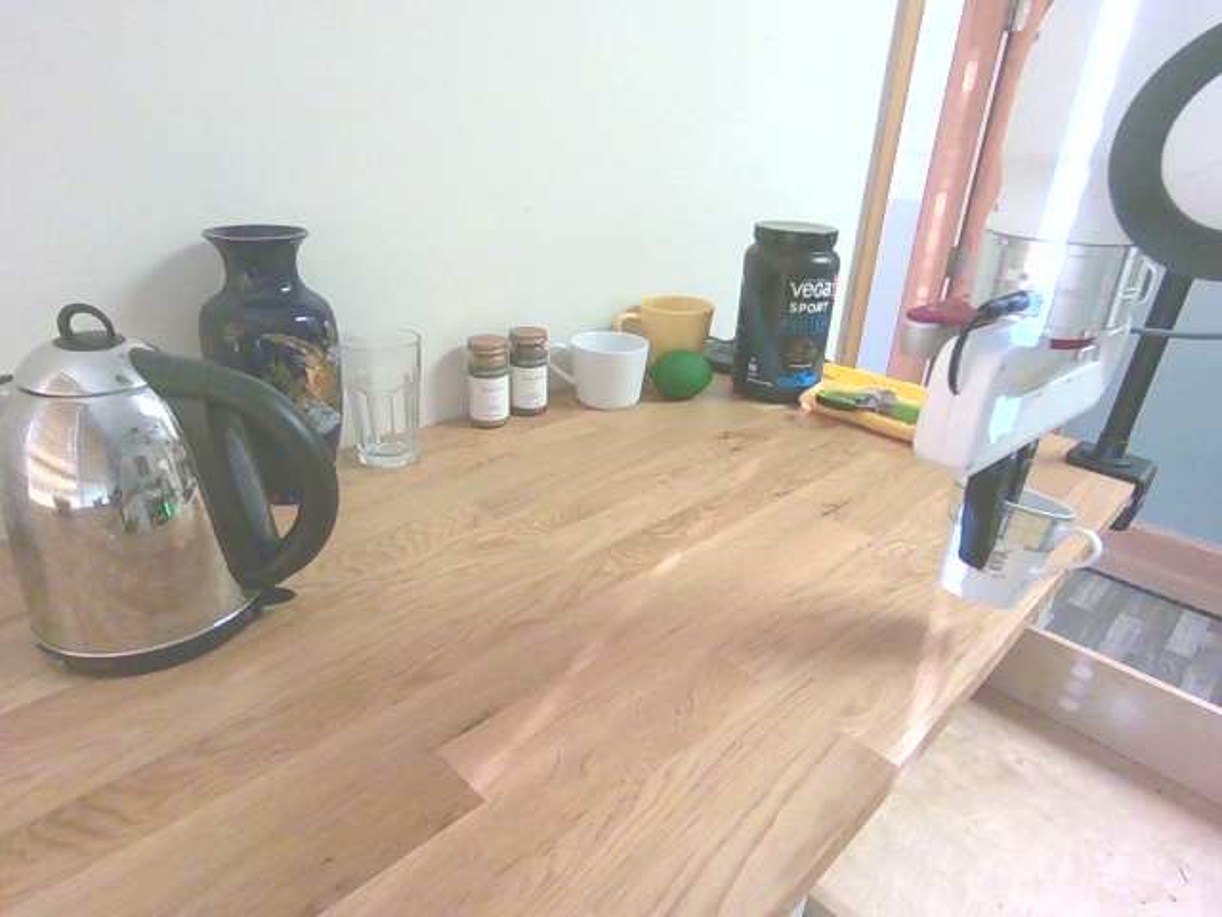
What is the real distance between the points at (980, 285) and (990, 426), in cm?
9.1
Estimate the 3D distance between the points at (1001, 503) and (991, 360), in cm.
13.7
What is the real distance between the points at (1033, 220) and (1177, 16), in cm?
10.2
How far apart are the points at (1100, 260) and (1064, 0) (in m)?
0.135
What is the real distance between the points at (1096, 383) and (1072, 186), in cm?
17.2
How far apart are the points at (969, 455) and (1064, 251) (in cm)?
11.9
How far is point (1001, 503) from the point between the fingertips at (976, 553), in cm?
5.2
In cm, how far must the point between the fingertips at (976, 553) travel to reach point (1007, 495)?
5.5
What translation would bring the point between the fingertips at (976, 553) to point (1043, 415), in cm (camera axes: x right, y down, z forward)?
0.9, -9.4, -6.5
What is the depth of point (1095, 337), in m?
0.436
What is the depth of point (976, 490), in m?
0.491
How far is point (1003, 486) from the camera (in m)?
0.476
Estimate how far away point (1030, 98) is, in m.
0.393
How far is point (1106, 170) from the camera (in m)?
0.376
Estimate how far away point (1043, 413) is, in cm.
45.6
